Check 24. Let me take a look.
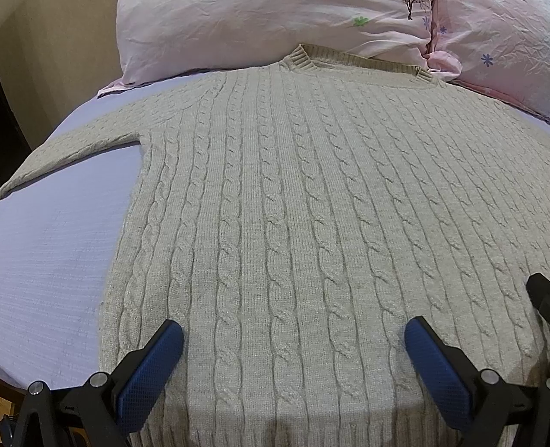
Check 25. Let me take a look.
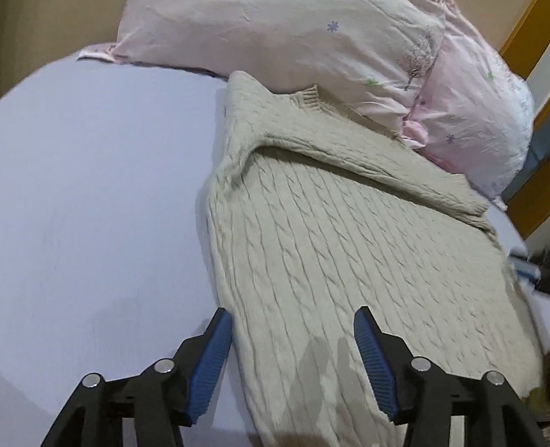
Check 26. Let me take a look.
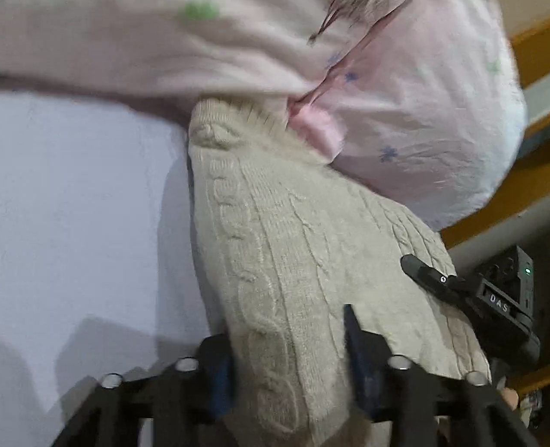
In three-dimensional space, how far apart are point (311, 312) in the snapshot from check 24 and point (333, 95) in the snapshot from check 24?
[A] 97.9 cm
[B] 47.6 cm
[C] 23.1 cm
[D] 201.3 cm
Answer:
[C]
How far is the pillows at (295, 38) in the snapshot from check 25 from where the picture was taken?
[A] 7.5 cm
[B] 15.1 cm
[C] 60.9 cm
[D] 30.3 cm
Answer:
[D]
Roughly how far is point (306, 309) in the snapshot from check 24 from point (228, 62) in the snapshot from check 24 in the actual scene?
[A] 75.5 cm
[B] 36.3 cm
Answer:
[B]
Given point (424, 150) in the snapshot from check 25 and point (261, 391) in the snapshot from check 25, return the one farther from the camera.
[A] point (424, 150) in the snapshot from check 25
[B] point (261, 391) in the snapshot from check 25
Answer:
[A]
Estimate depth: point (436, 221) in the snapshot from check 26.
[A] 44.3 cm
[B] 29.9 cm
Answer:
[A]
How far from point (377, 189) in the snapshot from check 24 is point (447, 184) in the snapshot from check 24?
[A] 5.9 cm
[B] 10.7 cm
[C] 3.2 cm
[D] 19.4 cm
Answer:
[A]
